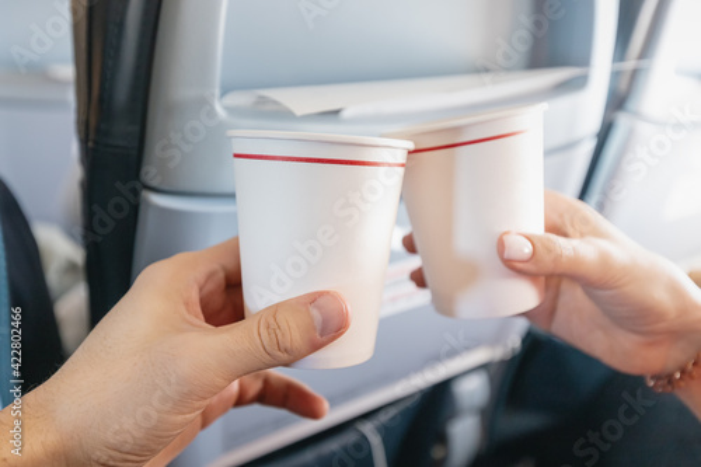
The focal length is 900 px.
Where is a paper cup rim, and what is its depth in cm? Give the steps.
Pixel: (324, 138)
Endpoints: (227, 132), (414, 145)
Span in the image = √((414 - 227)² + (145 - 132)²) = 187 px
Real span ≈ 7.2 cm
Depth = focal length · real span / span in the image = 900 · 7.2 / 187 = 34.7 cm
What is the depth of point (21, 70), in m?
0.405
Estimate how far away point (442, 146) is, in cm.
38.0
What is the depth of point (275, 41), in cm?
44.1
